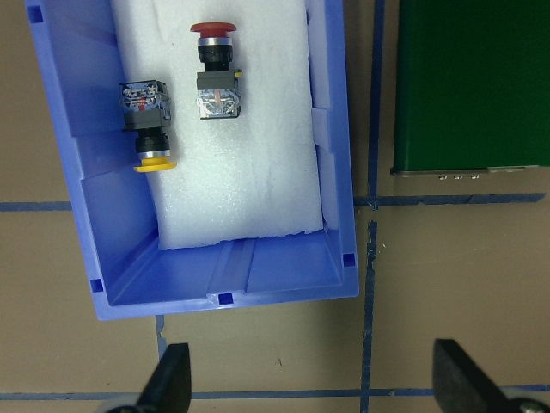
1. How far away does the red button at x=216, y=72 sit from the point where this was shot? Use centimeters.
It's 34.0 centimeters away.
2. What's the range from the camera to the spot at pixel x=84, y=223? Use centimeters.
The spot at pixel x=84, y=223 sits about 29.2 centimeters away.
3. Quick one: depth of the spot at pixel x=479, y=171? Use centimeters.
It's about 35.7 centimeters away.
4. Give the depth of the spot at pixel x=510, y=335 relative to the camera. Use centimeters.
Close to 47.2 centimeters.
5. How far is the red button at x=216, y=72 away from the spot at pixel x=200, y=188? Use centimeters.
11.3 centimeters or so.
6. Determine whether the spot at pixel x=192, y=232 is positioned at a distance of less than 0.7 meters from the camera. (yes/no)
Yes.
